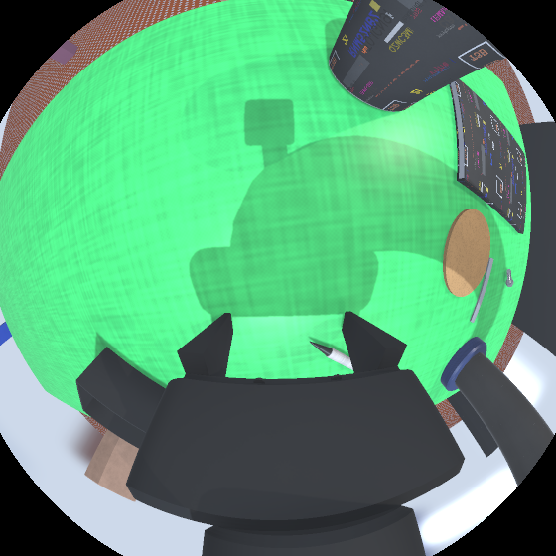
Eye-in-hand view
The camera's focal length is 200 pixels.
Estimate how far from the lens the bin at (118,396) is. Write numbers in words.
Five inches.
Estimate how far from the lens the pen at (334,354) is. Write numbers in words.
Six inches.
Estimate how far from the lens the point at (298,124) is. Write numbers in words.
Four inches.
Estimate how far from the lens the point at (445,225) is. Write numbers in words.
Five inches.
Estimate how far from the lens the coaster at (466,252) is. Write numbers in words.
Five inches.
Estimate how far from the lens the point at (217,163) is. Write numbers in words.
Four inches.
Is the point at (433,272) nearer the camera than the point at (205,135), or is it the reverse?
The point at (205,135).
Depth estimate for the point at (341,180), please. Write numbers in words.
Four inches.
